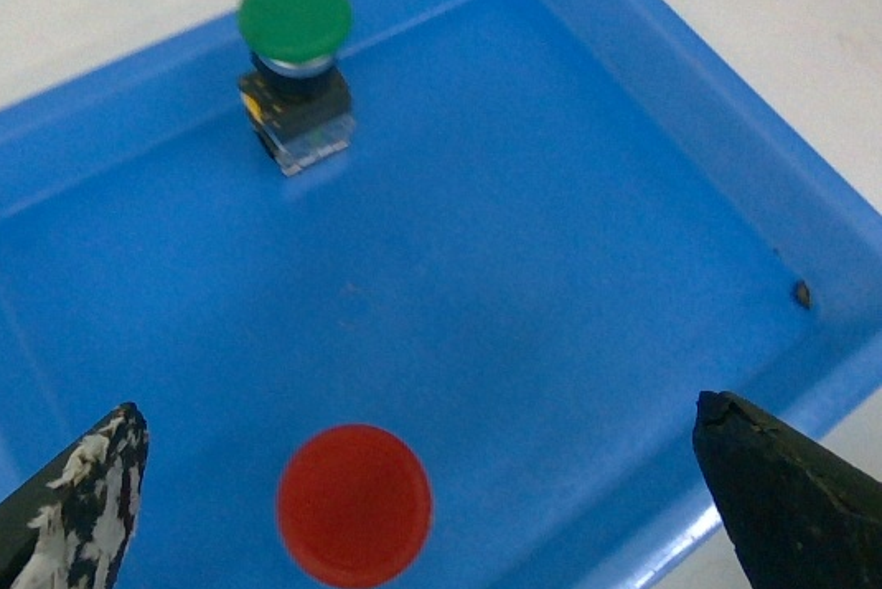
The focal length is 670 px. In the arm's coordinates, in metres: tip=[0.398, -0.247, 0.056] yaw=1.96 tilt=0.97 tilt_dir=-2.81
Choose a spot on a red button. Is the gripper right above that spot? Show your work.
Red button: pixel (355, 507)
Where the gripper would land: (387, 488)
Gap right in the picture ≈ -0.007 m
Gap up in the picture ≈ -0.005 m
Picture right, in the arm's axes = (cos(yaw), sin(yaw)) = (cos(1.96), sin(1.96)) = (-0.379, 0.925)
Picture up, in the arm's axes = (-sin(yaw), cos(yaw)) = (-0.925, -0.379)
Move = gap right × picture right + gap up × picture up = -0.007 × (-0.379, 0.925) + (-0.005) × (-0.925, -0.379) = (0.007, -0.005) m
Target = tip + move = (0.398, -0.247) + (0.007, -0.005) = (0.405, -0.252) m
Distance to move = √(0.007² + (-0.005)²) = 0.009 m
Lined up (within 0.02 m)? 0.009 < 0.02, so yes
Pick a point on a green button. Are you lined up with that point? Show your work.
Green button: pixel (297, 22)
Where the gripper would land: (387, 488)
Gap right in the picture ≈ -0.025 m
Gap up in the picture ≈ 0.144 m
Picture right, in the arm's axes = (cos(yaw), sin(yaw)) = (cos(1.96), sin(1.96)) = (-0.379, 0.925)
Picture up, in the arm's axes = (-sin(yaw), cos(yaw)) = (-0.925, -0.379)
Move = gap right × picture right + gap up × picture up = -0.025 × (-0.379, 0.925) + 0.144 × (-0.925, -0.379) = (-0.124, -0.078) m
Target = tip + move = (0.398, -0.247) + (-0.124, -0.078) = (0.274, -0.325) m
Distance to move = √((-0.124)² + (-0.078)²) = 0.146 m
Lined up (within 0.02 m)? 0.146 ≥ 0.02, so no
